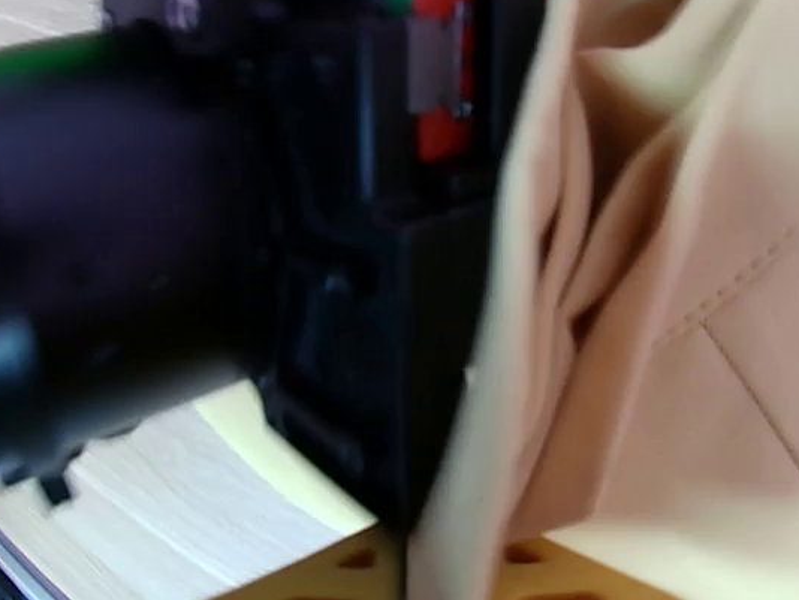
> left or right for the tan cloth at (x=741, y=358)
right
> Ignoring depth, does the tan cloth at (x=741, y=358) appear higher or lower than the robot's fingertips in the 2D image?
higher
